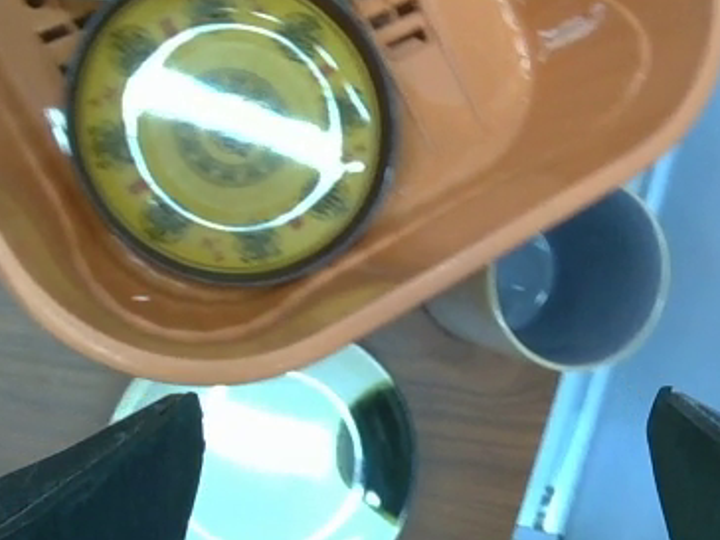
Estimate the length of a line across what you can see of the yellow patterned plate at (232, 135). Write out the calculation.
Real size ≈ 14.7 cm
Opposite edges: (82, 170), (389, 87)
Size in pixels = √((389 - 82)² + (170 - 87)²) = 318 px
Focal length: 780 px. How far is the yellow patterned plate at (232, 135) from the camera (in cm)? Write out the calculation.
Depth = focal length × real size / size in pixels = 780 × 14.7 / 318 = 36.1 cm
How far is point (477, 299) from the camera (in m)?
0.341
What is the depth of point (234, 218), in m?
0.371
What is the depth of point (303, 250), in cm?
37.7
